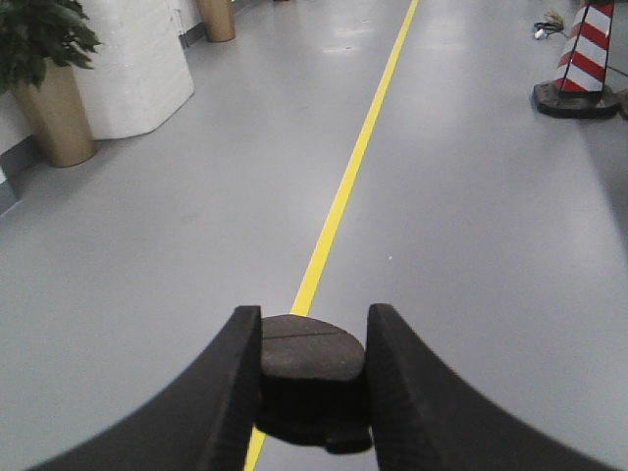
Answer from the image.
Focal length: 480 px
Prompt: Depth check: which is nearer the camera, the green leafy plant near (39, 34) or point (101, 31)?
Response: The green leafy plant near (39, 34)

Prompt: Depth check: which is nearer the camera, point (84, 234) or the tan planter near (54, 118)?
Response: Point (84, 234)

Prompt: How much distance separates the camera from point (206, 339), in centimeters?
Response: Approx. 140.9 cm

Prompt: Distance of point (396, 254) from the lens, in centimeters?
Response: Approx. 168.0 cm

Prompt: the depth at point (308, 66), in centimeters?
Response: Approx. 331.2 cm

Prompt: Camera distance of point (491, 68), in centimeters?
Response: Approx. 298.0 cm

